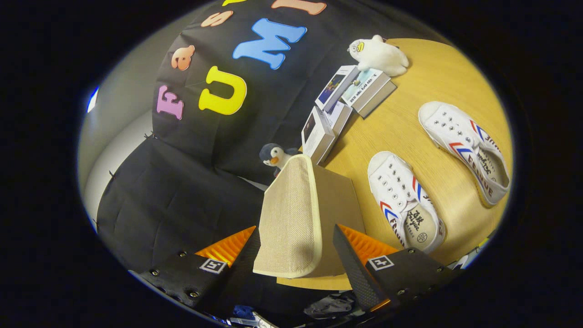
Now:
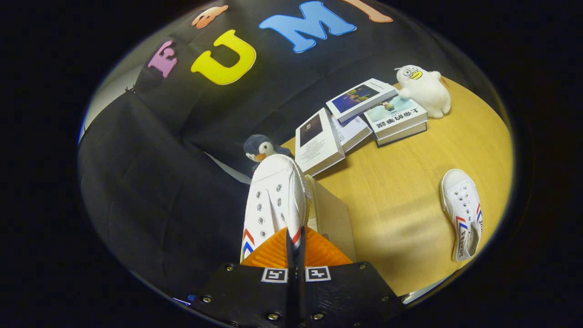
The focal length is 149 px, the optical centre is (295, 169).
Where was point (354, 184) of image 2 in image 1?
[352, 158]
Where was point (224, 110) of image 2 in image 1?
[241, 134]
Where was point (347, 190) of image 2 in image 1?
[348, 165]
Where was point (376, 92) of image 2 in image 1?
[344, 75]
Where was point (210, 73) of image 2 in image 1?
[217, 107]
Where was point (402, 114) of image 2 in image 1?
[366, 83]
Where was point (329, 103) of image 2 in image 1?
[316, 100]
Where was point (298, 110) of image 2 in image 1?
[299, 116]
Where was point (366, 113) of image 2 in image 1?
[342, 96]
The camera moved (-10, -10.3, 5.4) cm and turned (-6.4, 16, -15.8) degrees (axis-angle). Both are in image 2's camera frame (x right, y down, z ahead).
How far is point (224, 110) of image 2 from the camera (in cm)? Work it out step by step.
Same point in image 1: (241, 134)
Lens distortion: too large to triangulate
Depth by eye ≈ 71.3 cm
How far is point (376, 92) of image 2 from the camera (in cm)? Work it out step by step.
Same point in image 1: (344, 75)
Lens distortion: too large to triangulate
Depth by eye ≈ 37.6 cm
